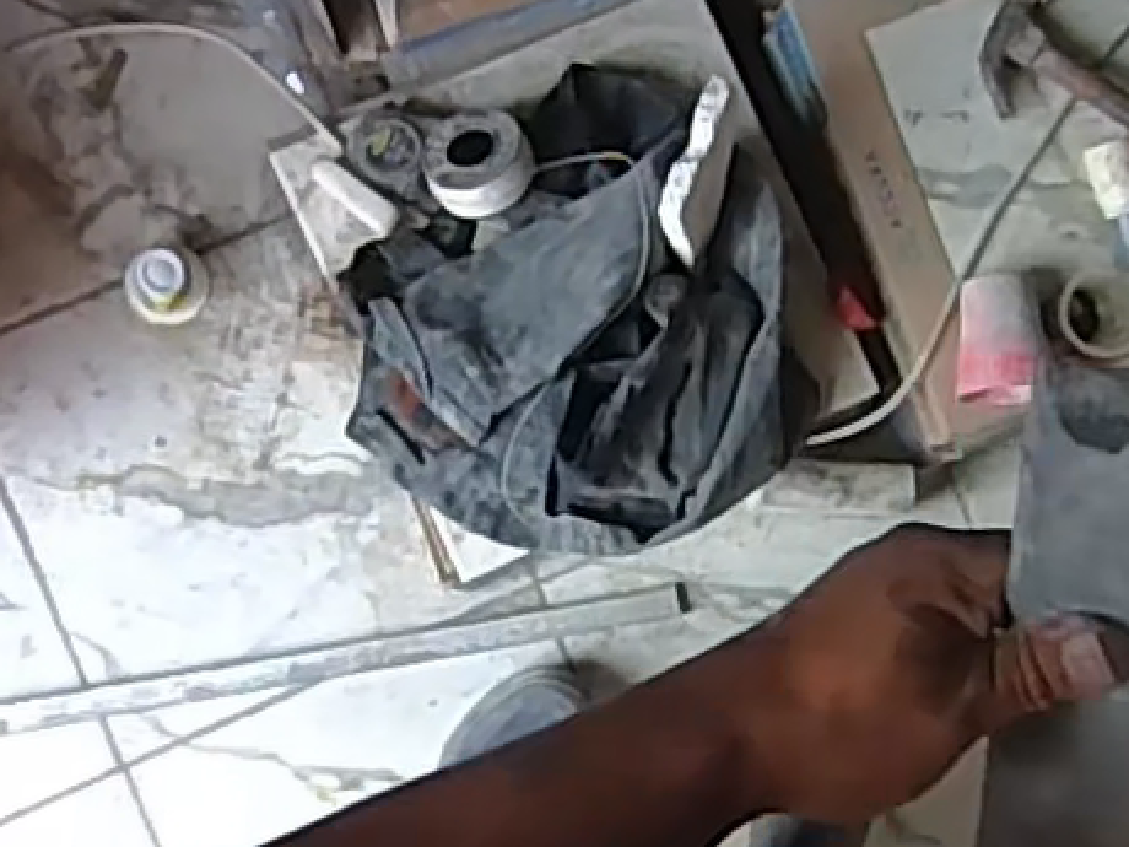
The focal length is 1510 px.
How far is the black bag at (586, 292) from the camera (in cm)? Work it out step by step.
Endpoints: (576, 65), (576, 556)
Physical span ≈ 38.9 cm
Span in the image = 556 - 65 = 491 px
Depth = focal length * physical span / span in the image = 1510 * 38.9 / 491 = 119.6 cm
